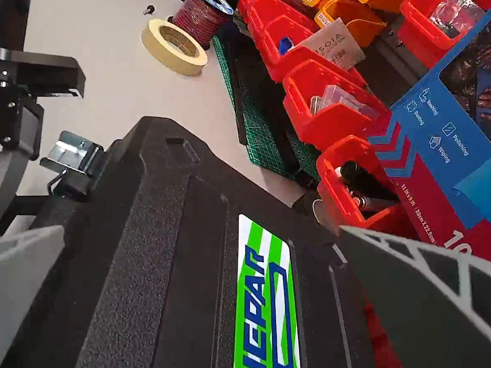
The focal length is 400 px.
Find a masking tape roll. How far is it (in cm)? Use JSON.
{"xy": [170, 43], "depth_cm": 66.9}
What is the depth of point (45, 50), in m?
0.46
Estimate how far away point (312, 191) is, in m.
0.56
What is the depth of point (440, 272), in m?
0.07
